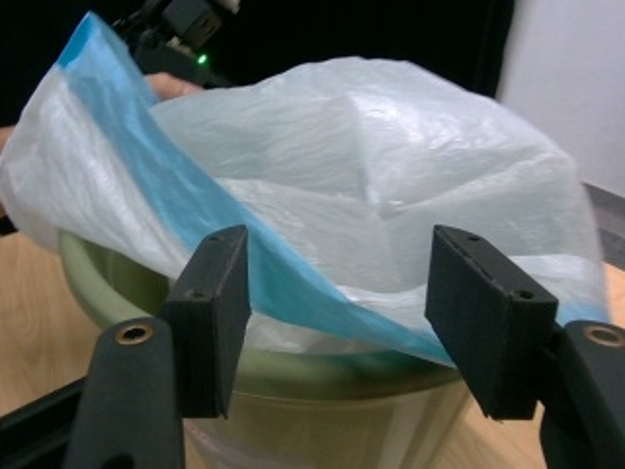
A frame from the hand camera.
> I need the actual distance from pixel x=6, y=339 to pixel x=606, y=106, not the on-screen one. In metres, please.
They're about 1.809 m apart.
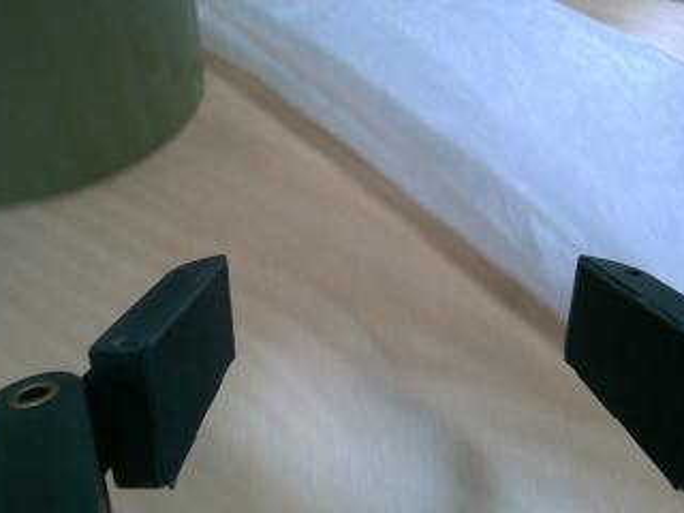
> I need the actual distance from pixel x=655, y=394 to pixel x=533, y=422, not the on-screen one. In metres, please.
They're about 0.070 m apart.
